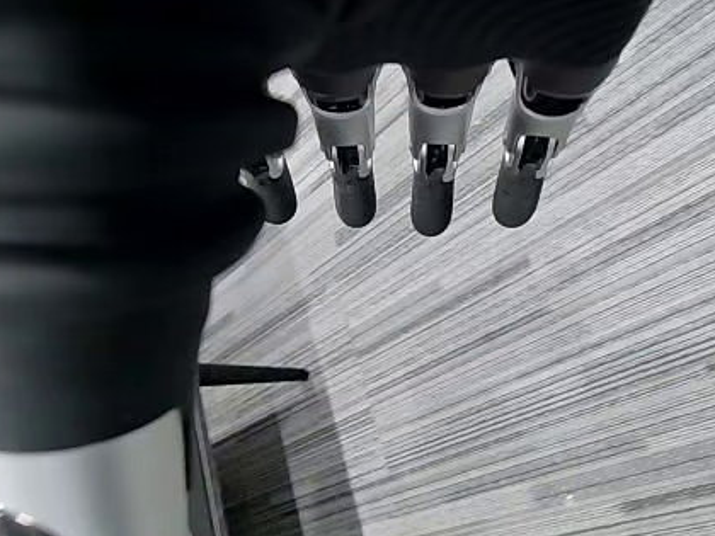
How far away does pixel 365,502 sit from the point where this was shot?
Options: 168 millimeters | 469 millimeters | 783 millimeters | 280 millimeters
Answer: 783 millimeters
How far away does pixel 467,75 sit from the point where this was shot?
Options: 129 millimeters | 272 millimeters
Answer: 129 millimeters
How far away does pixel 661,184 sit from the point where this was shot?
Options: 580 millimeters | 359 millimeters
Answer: 580 millimeters
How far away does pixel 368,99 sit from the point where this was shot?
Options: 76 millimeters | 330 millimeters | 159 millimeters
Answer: 159 millimeters
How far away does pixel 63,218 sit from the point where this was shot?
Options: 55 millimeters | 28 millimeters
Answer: 55 millimeters
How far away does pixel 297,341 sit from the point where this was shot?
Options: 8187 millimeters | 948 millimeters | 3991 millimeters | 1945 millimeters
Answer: 948 millimeters
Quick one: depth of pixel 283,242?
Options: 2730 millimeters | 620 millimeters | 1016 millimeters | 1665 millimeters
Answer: 1016 millimeters
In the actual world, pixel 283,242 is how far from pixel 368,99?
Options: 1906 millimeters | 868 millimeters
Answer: 868 millimeters
